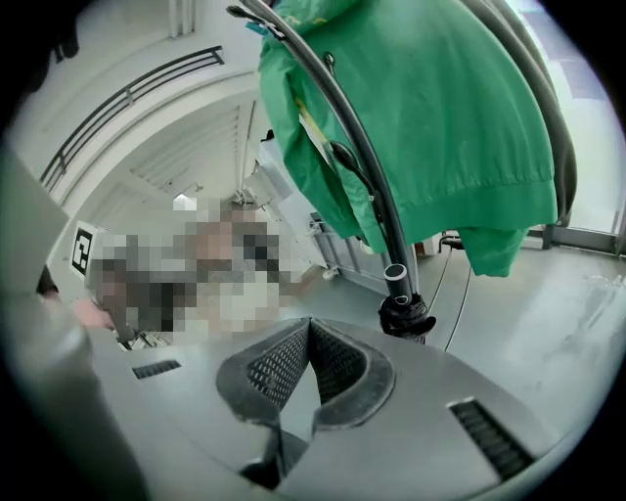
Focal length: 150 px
Give me the depth of point column 286, row 142.
a: 29.5 cm b: 51.9 cm
a

Is point column 366, row 257 more in the foreground than point column 333, row 237?
a: No b: Yes
b

point column 412, row 158 further than 8.3 cm from cam
a: No b: Yes
b

i need the depth for point column 188, row 178
a: 224.4 cm b: 456.5 cm
a

What's the z-distance of point column 364, row 140 from the camera?
a: 14.9 cm b: 29.4 cm
a

